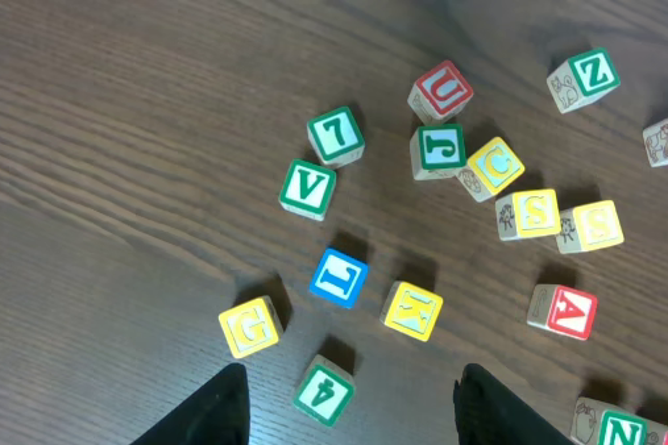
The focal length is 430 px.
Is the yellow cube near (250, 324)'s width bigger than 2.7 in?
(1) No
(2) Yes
(1)
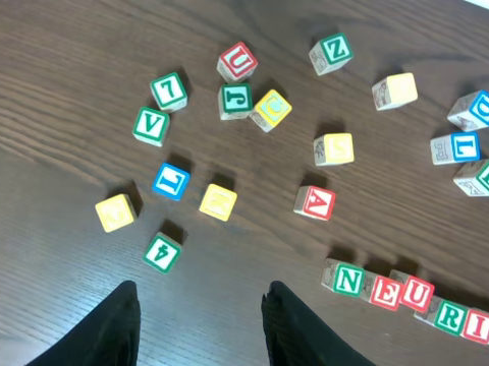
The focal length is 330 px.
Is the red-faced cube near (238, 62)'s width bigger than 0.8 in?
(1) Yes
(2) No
(1)
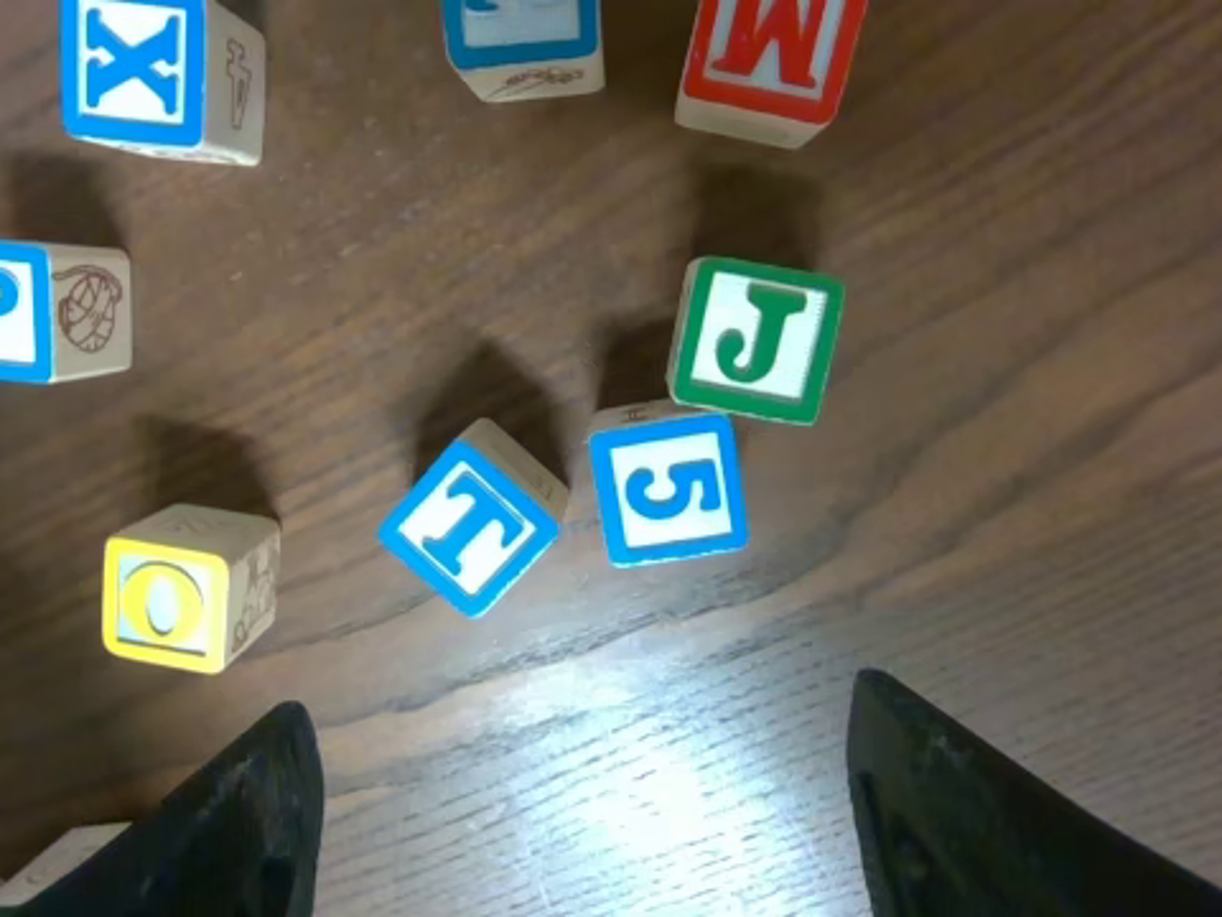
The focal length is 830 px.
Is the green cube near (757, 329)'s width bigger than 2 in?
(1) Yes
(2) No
(2)
